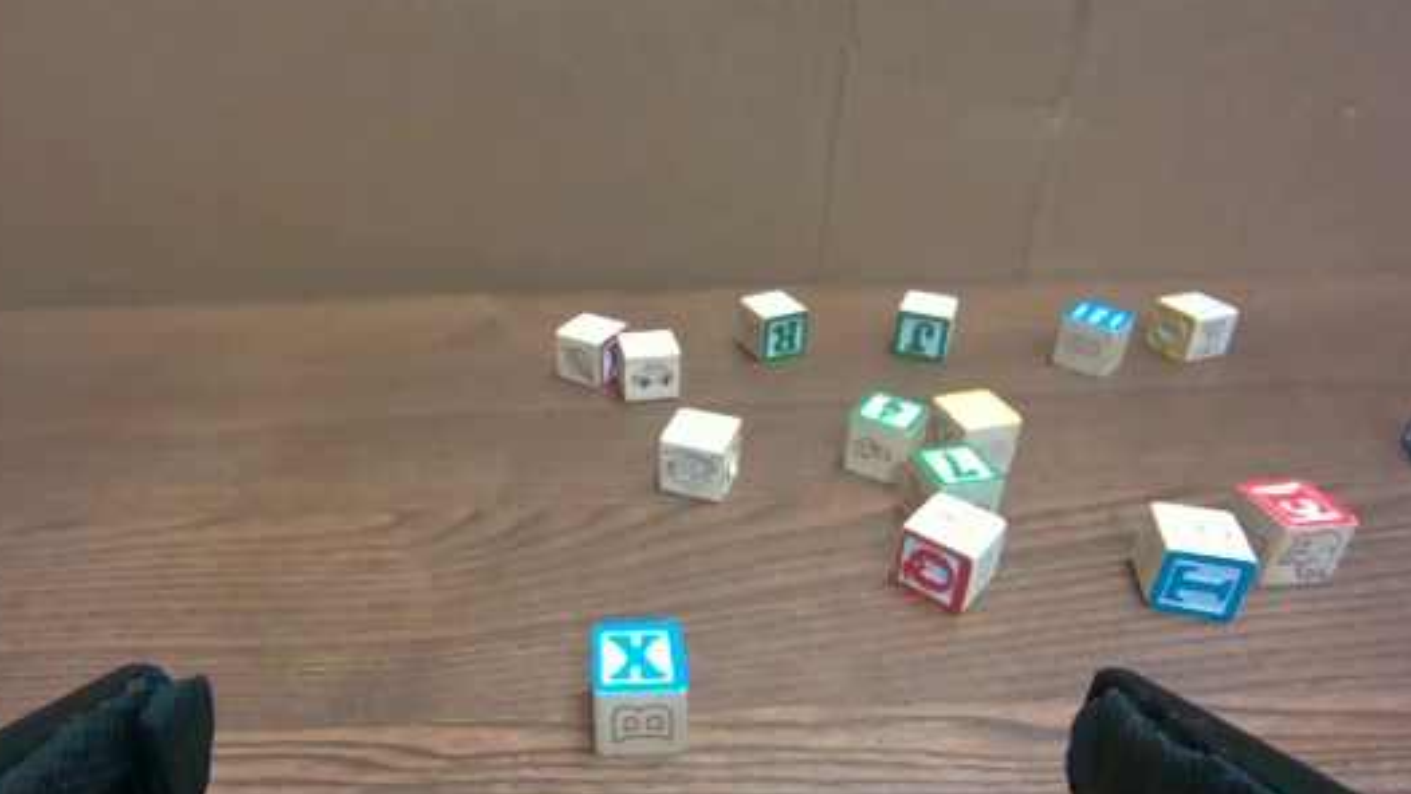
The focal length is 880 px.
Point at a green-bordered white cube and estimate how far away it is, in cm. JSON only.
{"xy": [886, 419], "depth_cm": 39.9}
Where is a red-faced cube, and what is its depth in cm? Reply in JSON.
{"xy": [1296, 527], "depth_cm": 33.1}
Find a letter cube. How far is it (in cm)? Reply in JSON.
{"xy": [637, 647], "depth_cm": 28.0}
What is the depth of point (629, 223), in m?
0.600
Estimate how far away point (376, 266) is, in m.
0.617
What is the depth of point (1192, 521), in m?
0.333
